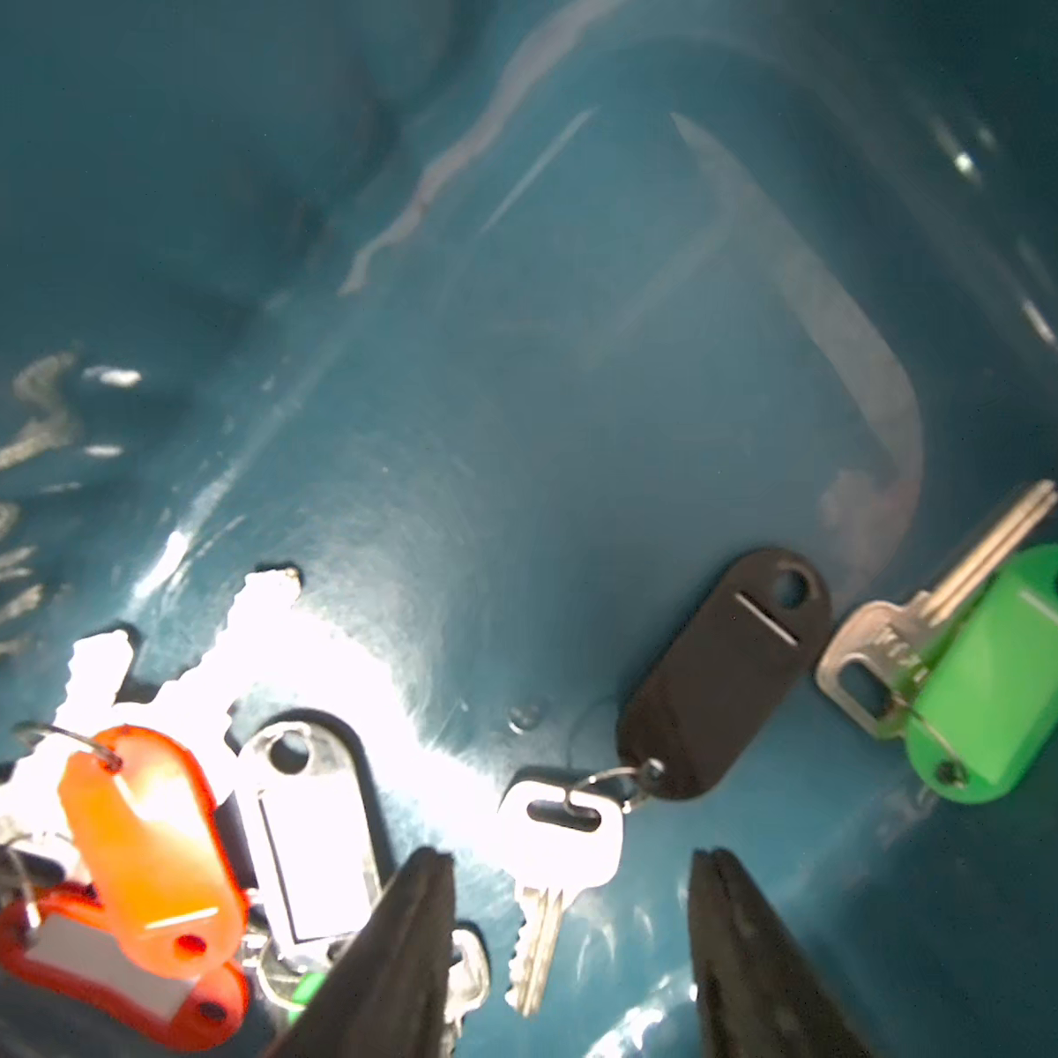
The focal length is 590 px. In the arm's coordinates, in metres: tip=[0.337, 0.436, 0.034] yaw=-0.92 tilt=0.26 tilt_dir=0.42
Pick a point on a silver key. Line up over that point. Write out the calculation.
Silver key: pixel (563, 844)
Going straight down, the gripper lands at: (565, 792)
Error right in the picture: about 0.000 m
Error up in the picture: about -0.011 m
Picture right, in the arm's axes = (cos(yaw), sin(yaw)) = (cos(-0.92), sin(-0.92)) = (0.606, -0.796)
Picture up, in the arm's axes = (-sin(yaw), cos(yaw)) = (0.796, 0.606)
Move = error right * picture right + error up * picture up = 0.000 * (0.606, -0.796) + (-0.011) * (0.796, 0.606) = (-0.009, -0.007) m
Target = tip + move = (0.337, 0.436) + (-0.009, -0.007) = (0.328, 0.429) m
Distance to move = sqrt((-0.009)^2 + (-0.007)^2) = 0.011 m
Already lined up (within 0.02 m)? 0.011 < 0.02, so yes
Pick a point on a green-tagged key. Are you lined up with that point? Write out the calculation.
Green-tagged key: pixel (1009, 676)
Going straight down, the gripper lands at: (565, 792)
Error right in the picture: about 0.080 m
Error up in the picture: about 0.024 m
Picture right, in the arm's axes = (cos(yaw), sin(yaw)) = (cos(-0.92), sin(-0.92)) = (0.606, -0.796)
Picture up, in the arm's axes = (-sin(yaw), cos(yaw)) = (0.796, 0.606)
Move = error right * picture right + error up * picture up = 0.080 * (0.606, -0.796) + 0.024 * (0.796, 0.606) = (0.068, -0.049) m
Target = tip + move = (0.337, 0.436) + (0.068, -0.049) = (0.405, 0.387) m
Distance to move = sqrt(0.068^2 + (-0.049)^2) = 0.084 m
Lined up (within 0.02 m)? 0.084 >= 0.02, so no
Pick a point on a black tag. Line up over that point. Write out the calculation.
Black tag: pixel (726, 672)
Going straight down, the gripper lands at: (565, 792)
Error right in the picture: about 0.030 m
Error up in the picture: about 0.024 m
Picture right, in the arm's axes = (cos(yaw), sin(yaw)) = (cos(-0.92), sin(-0.92)) = (0.606, -0.796)
Picture up, in the arm's axes = (-sin(yaw), cos(yaw)) = (0.796, 0.606)
Move = error right * picture right + error up * picture up = 0.030 * (0.606, -0.796) + 0.024 * (0.796, 0.606) = (0.037, -0.009) m
Target = tip + move = (0.337, 0.436) + (0.037, -0.009) = (0.374, 0.427) m
Distance to move = sqrt(0.037^2 + (-0.009)^2) = 0.038 m
Already lined up (within 0.02 m)? 0.038 >= 0.02, so no
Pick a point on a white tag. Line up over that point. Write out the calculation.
White tag: pixel (312, 835)
Going straight down, the gripper lands at: (565, 792)
Error right in the picture: about -0.046 m
Error up in the picture: about -0.005 m
Picture right, in the arm's axes = (cos(yaw), sin(yaw)) = (cos(-0.92), sin(-0.92)) = (0.606, -0.796)
Picture up, in the arm's axes = (-sin(yaw), cos(yaw)) = (0.796, 0.606)
Move = error right * picture right + error up * picture up = -0.046 * (0.606, -0.796) + (-0.005) * (0.796, 0.606) = (-0.032, 0.034) m
Target = tip + move = (0.337, 0.436) + (-0.032, 0.034) = (0.305, 0.470) m
Distance to move = sqrt((-0.032)^2 + 0.034^2) = 0.047 m
Already lined up (within 0.02 m)? 0.047 >= 0.02, so no
